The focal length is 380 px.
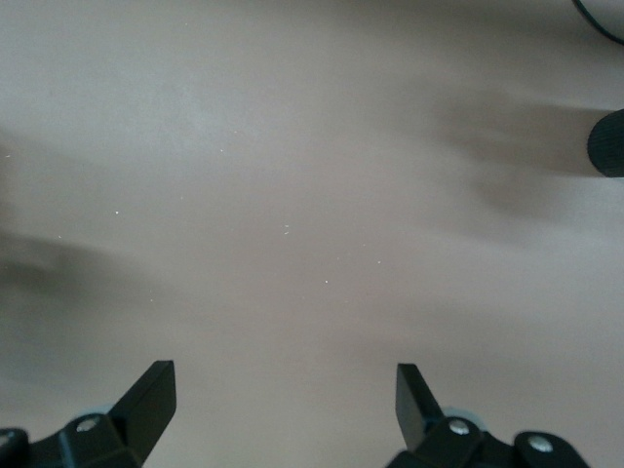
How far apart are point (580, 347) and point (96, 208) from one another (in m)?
0.785

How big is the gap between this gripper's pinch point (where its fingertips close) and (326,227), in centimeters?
41.7

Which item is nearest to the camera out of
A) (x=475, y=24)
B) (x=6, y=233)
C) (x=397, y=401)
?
(x=397, y=401)

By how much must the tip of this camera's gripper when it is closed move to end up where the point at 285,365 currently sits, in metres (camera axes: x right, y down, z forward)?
(-0.036, 0.148, 0.439)

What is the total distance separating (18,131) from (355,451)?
29.00 inches

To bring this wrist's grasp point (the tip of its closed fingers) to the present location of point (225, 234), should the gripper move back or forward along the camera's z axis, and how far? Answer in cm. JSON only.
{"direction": "forward", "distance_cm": 41.8}

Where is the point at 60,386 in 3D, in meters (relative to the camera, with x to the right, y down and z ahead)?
(-0.423, 0.252, 0.623)

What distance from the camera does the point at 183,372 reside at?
2.007 feet

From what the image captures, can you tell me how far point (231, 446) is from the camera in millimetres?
624

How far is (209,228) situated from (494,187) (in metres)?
0.434

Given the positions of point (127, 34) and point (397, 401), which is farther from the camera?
point (127, 34)

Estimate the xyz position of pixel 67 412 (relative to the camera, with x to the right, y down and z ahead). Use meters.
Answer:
(-0.415, 0.299, 0.628)

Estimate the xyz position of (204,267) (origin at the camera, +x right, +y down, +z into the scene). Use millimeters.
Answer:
(-172, 50, 589)

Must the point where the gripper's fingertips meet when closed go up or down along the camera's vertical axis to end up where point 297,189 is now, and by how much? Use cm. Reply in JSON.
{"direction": "up", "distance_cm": 12.9}

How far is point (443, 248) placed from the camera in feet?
1.871

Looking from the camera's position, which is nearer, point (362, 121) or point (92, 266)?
point (362, 121)

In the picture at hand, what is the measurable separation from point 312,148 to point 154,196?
0.831 feet

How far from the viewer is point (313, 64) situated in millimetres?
547

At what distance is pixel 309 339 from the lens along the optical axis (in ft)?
1.956

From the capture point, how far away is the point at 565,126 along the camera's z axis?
1.778ft

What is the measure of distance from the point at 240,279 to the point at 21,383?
41.6cm

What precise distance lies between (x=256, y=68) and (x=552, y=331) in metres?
0.601

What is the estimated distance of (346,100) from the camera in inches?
21.68

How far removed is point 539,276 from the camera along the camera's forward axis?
56.9 cm

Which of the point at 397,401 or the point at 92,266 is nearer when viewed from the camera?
the point at 397,401

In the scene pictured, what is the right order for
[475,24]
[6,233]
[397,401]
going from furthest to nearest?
[6,233]
[475,24]
[397,401]

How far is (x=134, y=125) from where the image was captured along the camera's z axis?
0.567 meters
